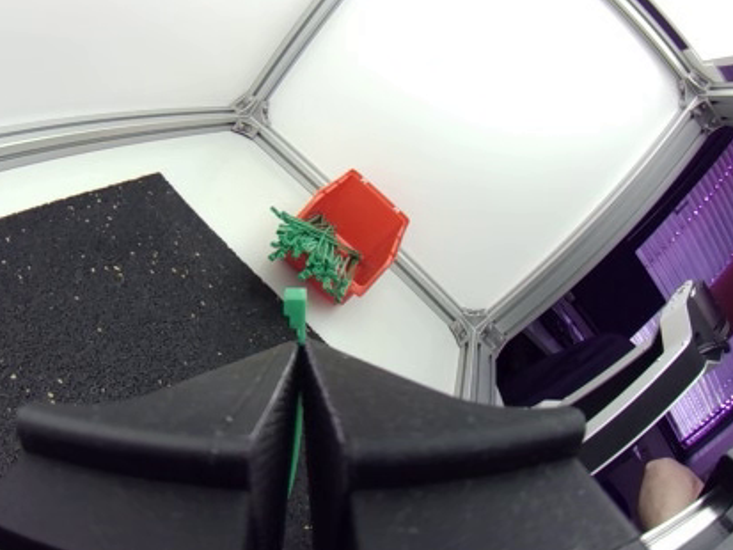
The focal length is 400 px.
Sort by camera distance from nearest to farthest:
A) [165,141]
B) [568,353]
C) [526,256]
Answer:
[165,141]
[526,256]
[568,353]

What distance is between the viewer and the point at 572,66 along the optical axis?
0.642 metres

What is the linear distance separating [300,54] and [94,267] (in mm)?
640

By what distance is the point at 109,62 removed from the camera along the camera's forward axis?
39.8cm

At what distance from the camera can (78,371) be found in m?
0.266

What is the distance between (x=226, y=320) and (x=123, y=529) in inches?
16.79

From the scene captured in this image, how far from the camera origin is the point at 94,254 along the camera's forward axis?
347 millimetres

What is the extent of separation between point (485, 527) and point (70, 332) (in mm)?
364

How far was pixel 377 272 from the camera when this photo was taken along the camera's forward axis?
0.568 metres

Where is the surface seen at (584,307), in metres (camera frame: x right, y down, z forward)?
(1.115, 0.183, 1.830)

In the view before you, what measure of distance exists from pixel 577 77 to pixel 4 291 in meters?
0.933

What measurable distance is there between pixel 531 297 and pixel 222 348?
64.6 cm

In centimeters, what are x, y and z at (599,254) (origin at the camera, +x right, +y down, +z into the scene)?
(48.7, -3.1, 73.8)

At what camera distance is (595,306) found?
71.31 inches

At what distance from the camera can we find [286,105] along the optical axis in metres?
0.812

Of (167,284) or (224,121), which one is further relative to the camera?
(224,121)

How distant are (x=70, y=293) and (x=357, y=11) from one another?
0.737 metres

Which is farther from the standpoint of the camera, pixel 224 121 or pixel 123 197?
pixel 224 121

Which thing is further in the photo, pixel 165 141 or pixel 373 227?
pixel 373 227

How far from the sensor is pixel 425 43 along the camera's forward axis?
696 mm

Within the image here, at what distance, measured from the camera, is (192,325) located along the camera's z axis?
39.1 centimetres

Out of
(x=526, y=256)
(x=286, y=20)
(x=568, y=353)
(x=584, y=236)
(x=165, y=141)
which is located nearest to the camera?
(x=165, y=141)

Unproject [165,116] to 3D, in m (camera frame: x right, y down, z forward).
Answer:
(-0.329, -0.265, 0.572)
